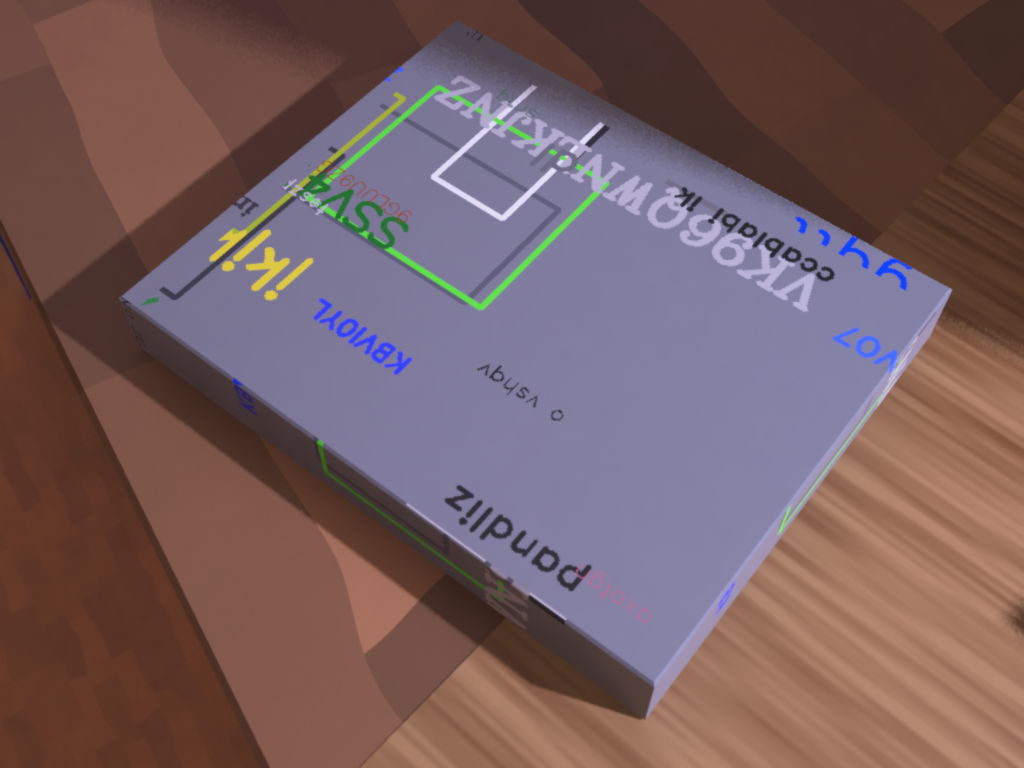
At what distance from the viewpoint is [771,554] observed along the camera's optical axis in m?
0.34

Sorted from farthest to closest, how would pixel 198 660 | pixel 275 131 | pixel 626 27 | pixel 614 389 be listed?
pixel 198 660, pixel 626 27, pixel 275 131, pixel 614 389

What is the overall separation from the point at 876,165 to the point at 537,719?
8.66 inches

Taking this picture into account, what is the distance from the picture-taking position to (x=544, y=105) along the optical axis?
396 mm

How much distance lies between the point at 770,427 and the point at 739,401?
0.036 ft

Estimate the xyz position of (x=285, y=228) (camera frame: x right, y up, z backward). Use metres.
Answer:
(-0.066, 0.045, -0.367)

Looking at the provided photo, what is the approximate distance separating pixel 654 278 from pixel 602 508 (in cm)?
7.6

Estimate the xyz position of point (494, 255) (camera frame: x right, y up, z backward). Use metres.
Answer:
(-0.005, 0.037, -0.362)

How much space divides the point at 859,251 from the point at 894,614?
0.345 ft

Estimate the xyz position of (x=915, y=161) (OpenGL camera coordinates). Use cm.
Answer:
(13.4, 7.4, -41.8)

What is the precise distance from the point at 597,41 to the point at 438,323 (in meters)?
0.15

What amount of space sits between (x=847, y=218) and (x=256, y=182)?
192mm

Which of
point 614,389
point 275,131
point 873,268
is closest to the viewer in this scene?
point 614,389

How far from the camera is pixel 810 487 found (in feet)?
1.09

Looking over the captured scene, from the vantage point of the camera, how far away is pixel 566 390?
1.103 feet

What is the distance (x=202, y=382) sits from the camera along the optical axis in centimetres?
35.6

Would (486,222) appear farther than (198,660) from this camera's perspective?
No

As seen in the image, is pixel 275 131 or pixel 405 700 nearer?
pixel 405 700

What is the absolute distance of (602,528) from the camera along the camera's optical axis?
31.3 cm

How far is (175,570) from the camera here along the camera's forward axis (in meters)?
0.33

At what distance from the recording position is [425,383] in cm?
33.7

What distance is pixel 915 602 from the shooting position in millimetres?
329

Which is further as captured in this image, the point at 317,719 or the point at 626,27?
the point at 626,27
